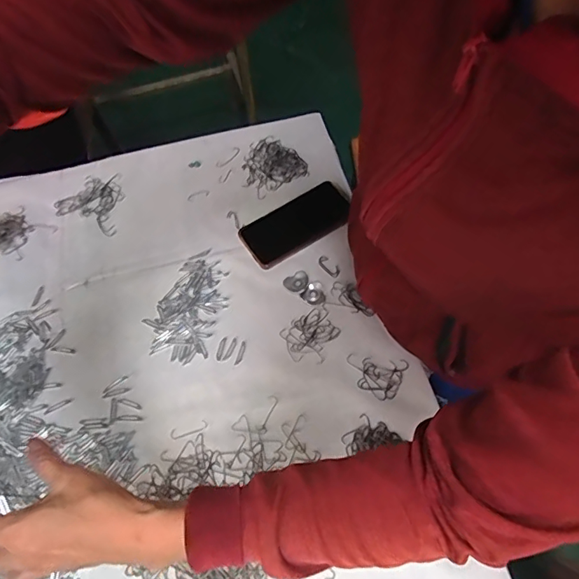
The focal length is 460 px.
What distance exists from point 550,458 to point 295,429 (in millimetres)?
361

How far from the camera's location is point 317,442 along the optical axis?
0.54 meters

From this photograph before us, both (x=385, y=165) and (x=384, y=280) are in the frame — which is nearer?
(x=385, y=165)

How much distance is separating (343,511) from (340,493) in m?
0.01

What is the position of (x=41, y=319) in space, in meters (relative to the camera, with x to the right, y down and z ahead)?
(-0.342, 0.041, 0.633)

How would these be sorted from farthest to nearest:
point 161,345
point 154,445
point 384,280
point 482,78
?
point 161,345 → point 154,445 → point 384,280 → point 482,78

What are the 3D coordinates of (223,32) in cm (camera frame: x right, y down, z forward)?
(-4.9, -19.0, 33.8)

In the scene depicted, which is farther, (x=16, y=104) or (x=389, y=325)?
(x=389, y=325)

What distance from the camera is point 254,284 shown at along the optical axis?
25.23 inches

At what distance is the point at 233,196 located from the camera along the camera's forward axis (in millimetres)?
719

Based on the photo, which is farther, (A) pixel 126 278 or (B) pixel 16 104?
(A) pixel 126 278

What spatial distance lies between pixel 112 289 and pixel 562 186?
588 millimetres

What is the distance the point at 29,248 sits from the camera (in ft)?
2.27

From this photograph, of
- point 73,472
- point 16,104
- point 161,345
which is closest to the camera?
point 16,104

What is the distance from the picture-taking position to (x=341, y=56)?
1.84 meters

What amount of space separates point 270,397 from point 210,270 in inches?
8.06

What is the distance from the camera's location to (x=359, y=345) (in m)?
0.59

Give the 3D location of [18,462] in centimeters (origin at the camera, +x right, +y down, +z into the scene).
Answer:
(-32.0, 20.5, 54.1)

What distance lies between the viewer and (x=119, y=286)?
0.65 metres

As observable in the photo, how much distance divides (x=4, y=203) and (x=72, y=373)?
12.89 inches

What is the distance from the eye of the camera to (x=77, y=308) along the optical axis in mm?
639

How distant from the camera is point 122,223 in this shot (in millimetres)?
708

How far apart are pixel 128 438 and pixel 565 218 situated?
516mm
